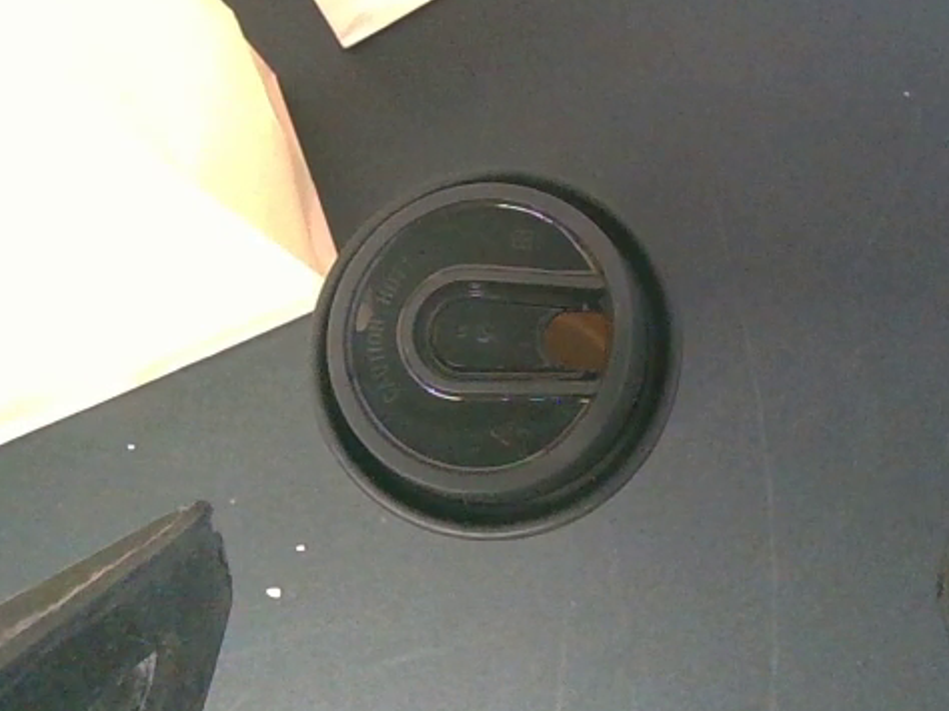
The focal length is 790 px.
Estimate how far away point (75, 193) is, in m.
0.174
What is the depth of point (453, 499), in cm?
17.2
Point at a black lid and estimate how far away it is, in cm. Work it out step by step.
Pixel: (495, 341)
Edge pixels: (492, 183), (492, 533)
Apparent span = 533 - 183 = 350 px
True span ≈ 7.9 cm
Distance from the camera = focal length · true span / apparent span = 790 · 7.9 / 350 = 17.8 cm
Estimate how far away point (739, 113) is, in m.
0.316
